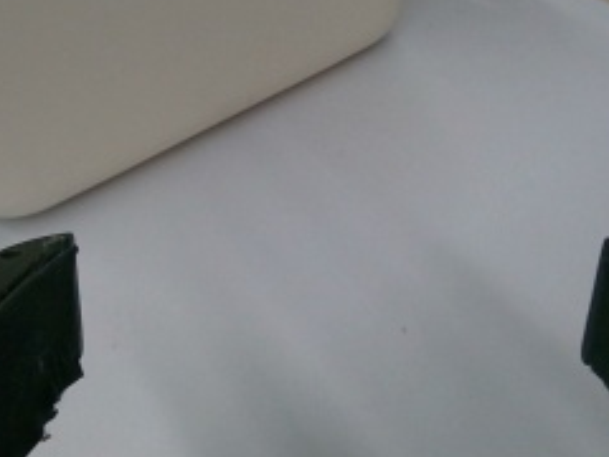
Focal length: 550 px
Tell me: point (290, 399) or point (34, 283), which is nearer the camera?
Pretty sure it's point (34, 283).
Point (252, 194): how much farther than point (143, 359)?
Just about 4.6 cm.
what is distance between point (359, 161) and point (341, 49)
I get 6.5 cm.
